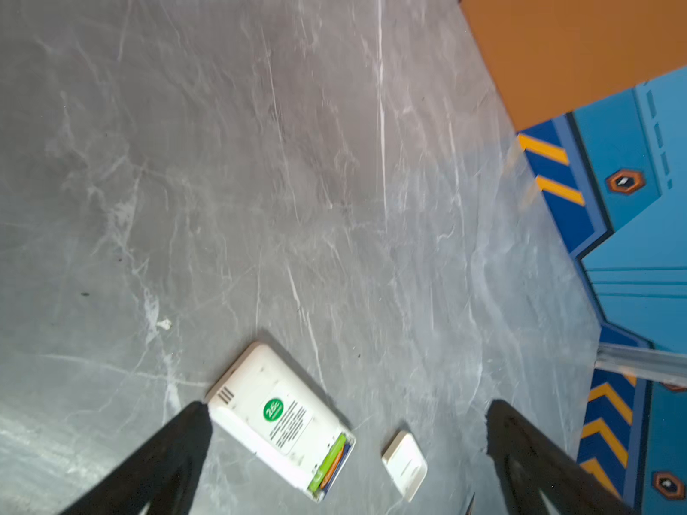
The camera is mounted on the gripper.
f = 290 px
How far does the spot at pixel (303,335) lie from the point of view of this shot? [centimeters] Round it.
24

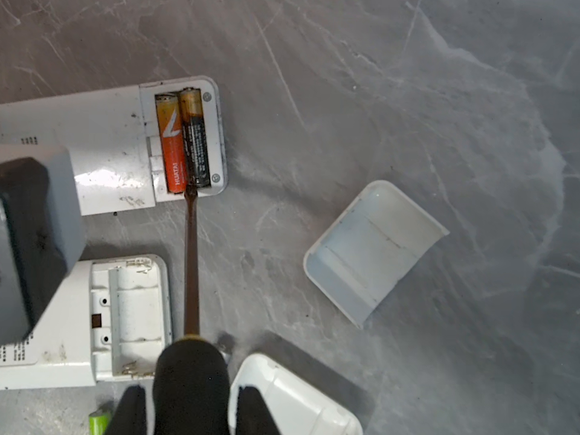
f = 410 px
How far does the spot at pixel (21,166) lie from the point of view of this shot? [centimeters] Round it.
7

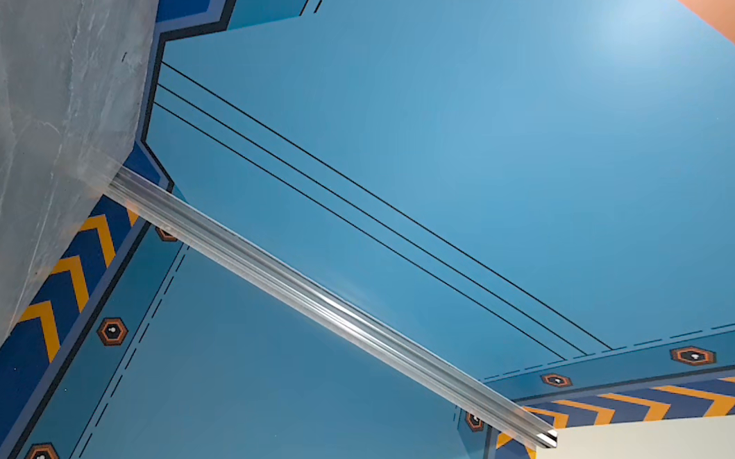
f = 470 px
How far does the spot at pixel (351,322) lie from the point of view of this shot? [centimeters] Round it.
87

